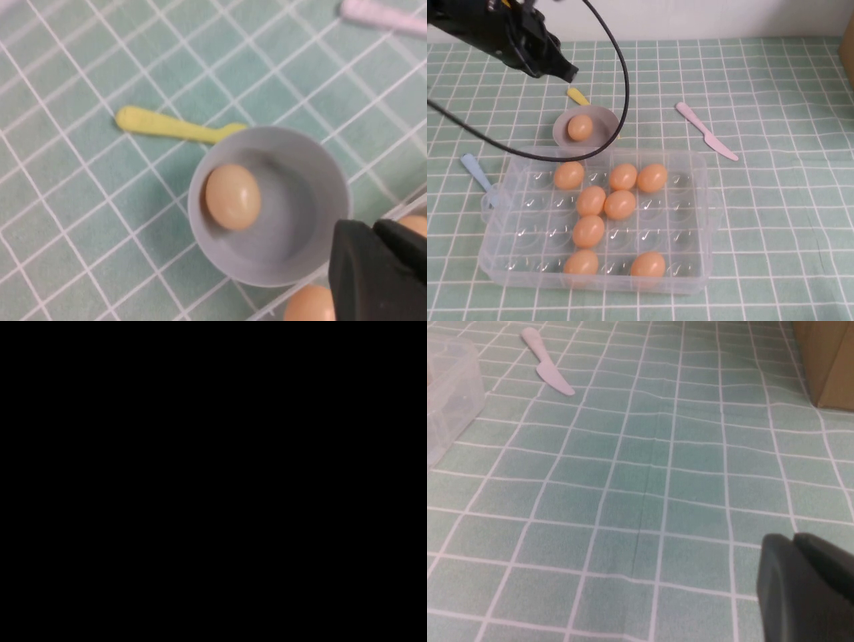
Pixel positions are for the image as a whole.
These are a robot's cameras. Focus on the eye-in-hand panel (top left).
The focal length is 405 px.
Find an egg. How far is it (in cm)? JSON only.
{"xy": [232, 196], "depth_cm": 33.1}
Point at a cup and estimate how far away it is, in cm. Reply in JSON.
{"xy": [313, 200], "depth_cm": 34.8}
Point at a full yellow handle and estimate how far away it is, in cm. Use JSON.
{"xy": [175, 127], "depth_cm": 39.6}
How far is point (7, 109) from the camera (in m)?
0.43
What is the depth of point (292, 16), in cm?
41.7
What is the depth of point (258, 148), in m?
0.35
